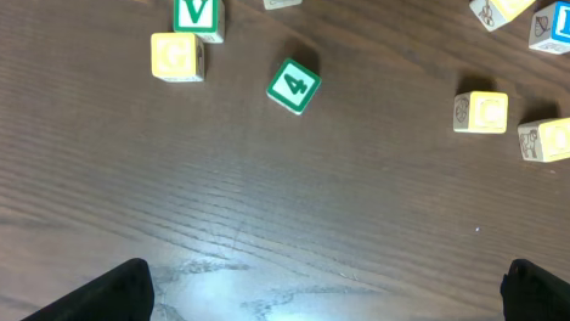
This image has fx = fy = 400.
Taking depth into account, what's the distance between the surface at (276, 125) and the surface at (502, 48)? Roughly is fine.

Approx. 8 in.

Can you measure the surface at (79, 119) to the surface at (445, 212)? Roughly is fine.

Approx. 12 in.

Length of the straight line joining the surface at (270, 266) and the surface at (556, 251)? Roughly is fine.

Approx. 9 in.

i need the depth for the surface at (79, 119)
Roughly is fine.

Approx. 12 in.

What is the depth value of the surface at (556, 251)? Roughly is fine.

Approx. 12 in.

How far is the surface at (276, 125) from me, looking through this camera? Roughly is fine.

Approx. 12 in.

quick q: the surface at (445, 212) under 30 in from the cam?

Yes.

